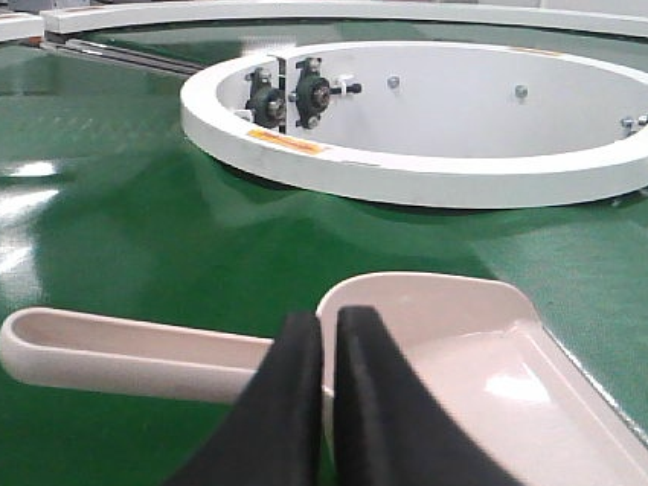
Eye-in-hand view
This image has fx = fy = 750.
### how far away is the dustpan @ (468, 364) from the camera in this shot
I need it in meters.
Maybe 0.433 m.

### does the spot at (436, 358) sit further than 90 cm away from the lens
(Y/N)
N

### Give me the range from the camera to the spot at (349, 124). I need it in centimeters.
I'd estimate 117.1 cm.

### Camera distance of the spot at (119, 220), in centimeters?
Maybe 60.3 cm.

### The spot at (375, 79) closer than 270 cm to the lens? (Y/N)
Y

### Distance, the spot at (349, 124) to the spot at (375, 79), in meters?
roughly 0.082 m

